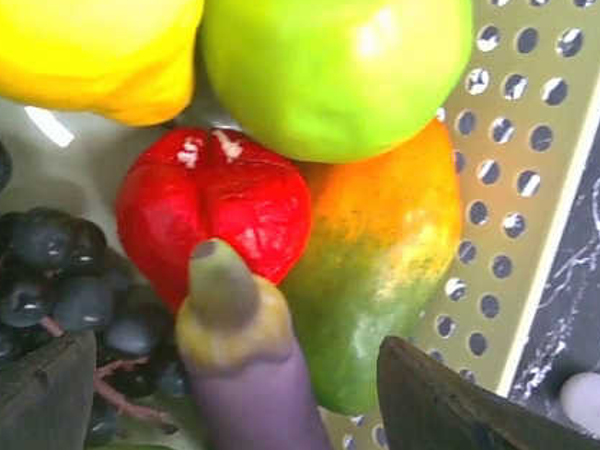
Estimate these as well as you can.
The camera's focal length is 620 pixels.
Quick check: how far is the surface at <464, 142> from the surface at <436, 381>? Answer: 14.4 centimeters
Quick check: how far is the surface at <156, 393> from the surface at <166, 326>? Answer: 3.0 centimeters
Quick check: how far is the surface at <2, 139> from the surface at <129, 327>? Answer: 7.0 centimeters
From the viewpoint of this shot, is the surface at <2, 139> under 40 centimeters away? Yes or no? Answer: yes
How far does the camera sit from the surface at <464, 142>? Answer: 23.7 centimeters
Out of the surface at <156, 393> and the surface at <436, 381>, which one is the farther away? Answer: the surface at <156, 393>
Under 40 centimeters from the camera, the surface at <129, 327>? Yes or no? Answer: yes
